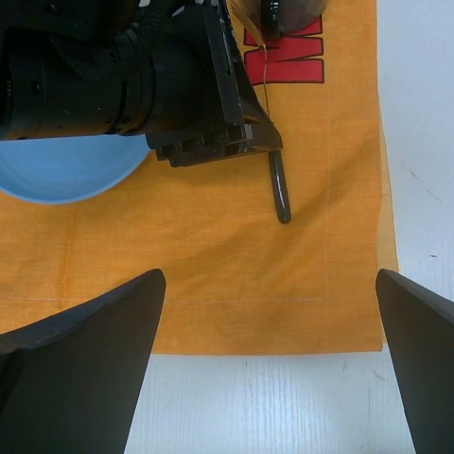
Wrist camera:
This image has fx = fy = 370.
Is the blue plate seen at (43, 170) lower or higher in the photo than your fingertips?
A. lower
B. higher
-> B
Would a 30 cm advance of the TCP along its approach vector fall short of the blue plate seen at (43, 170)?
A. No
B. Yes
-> A
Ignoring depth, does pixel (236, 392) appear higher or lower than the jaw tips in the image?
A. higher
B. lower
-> B
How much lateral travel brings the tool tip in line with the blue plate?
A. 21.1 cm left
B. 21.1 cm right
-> A
